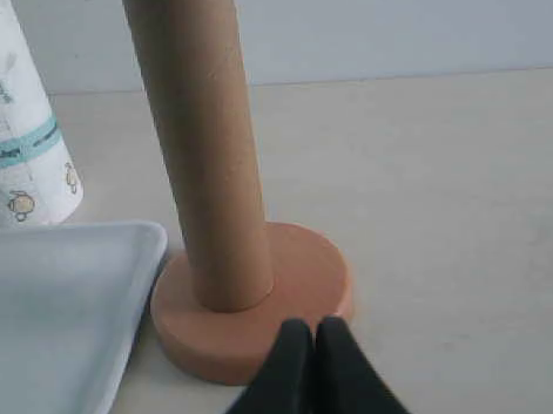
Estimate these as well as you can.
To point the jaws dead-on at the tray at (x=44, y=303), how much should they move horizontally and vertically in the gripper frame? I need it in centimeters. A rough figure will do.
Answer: left 18 cm and down 13 cm
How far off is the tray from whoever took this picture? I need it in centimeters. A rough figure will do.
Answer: about 39 cm
